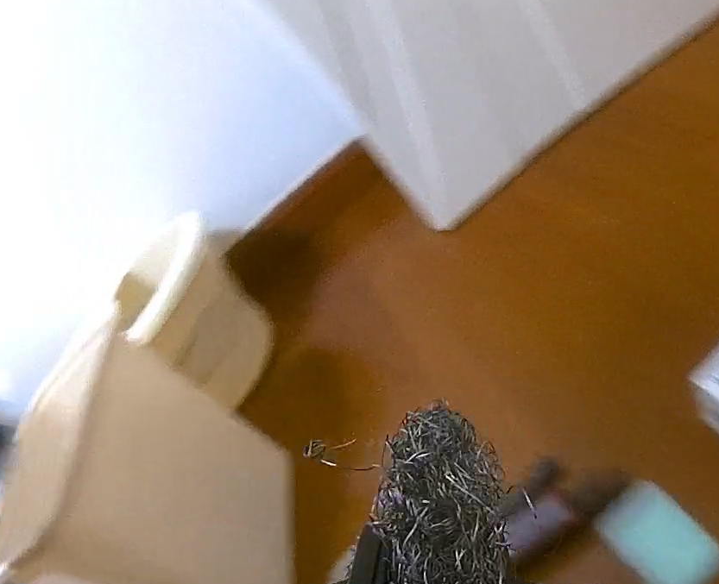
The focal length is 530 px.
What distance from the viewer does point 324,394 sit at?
0.557 m

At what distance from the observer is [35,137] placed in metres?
0.686

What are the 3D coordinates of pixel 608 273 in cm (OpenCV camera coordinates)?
(20.7, -2.2, 41.6)

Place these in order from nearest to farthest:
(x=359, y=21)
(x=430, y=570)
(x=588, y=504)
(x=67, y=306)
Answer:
(x=430, y=570) → (x=588, y=504) → (x=359, y=21) → (x=67, y=306)

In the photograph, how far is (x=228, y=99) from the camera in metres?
0.762

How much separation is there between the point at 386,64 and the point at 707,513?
505mm

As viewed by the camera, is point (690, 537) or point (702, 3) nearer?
point (690, 537)

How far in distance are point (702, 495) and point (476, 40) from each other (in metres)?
0.513

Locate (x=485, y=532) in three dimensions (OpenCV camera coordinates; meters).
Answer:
(0.024, 0.046, 0.093)

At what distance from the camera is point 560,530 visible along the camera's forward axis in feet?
0.986

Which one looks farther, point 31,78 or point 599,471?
point 31,78

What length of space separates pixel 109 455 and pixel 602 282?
0.421m

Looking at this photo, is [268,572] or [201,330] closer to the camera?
[268,572]

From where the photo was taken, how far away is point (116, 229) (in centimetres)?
80.2

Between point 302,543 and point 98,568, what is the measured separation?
196 mm

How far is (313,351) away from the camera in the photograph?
62.2cm

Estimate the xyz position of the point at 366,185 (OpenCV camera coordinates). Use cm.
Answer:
(0.8, -17.0, 84.2)

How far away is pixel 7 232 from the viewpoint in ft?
2.409

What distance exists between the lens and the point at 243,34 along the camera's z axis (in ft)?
2.357

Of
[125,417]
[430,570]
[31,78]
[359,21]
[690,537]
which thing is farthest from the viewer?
[31,78]

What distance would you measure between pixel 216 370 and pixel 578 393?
0.454 metres

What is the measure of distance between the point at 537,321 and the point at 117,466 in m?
0.362

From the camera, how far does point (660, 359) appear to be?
0.333 metres
